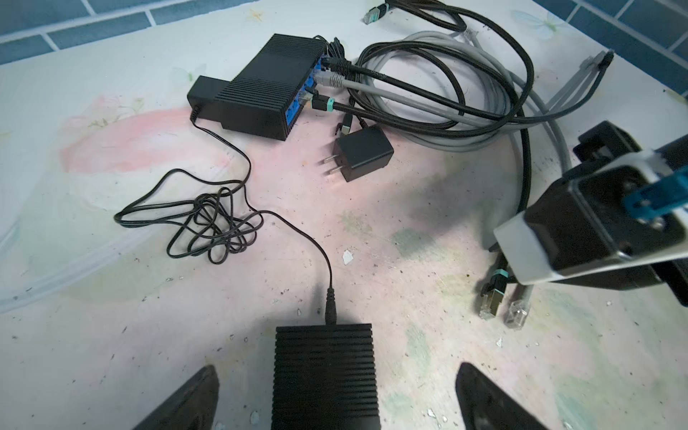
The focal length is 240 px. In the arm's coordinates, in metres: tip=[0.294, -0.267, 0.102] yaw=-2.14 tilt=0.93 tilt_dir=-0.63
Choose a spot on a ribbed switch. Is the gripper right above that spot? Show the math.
Ribbed switch: at (323, 375)
Where the gripper would land: (323, 370)
Offset right in the image ≈ -0.001 m
Offset up in the image ≈ -0.003 m
Image right, in the arm's axes = (cos(yaw), sin(yaw)) = (cos(-2.14), sin(-2.14)) = (-0.539, -0.842)
Image up, in the arm's axes = (-sin(yaw), cos(yaw)) = (0.842, -0.539)
Move = offset right · image right + offset up · image up = -0.001 · (-0.539, -0.842) + (-0.003) · (0.842, -0.539) = (-0.002, 0.002) m
Target = tip + move = (0.294, -0.267) + (-0.002, 0.002) = (0.292, -0.265) m
Distance to move = √((-0.002)² + 0.002²) = 0.003 m
Lined up (within 0.02 m)? 0.003 < 0.02, so yes
